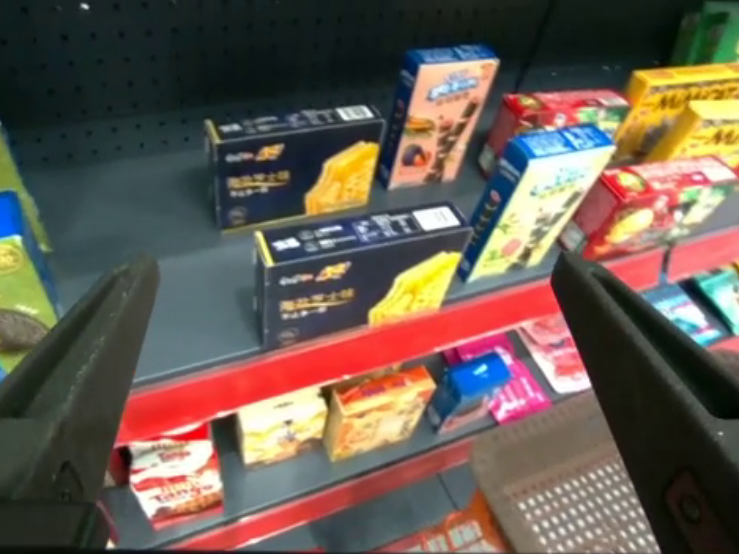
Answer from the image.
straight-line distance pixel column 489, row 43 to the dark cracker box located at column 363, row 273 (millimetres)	480
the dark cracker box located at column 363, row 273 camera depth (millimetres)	389
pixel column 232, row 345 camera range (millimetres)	423
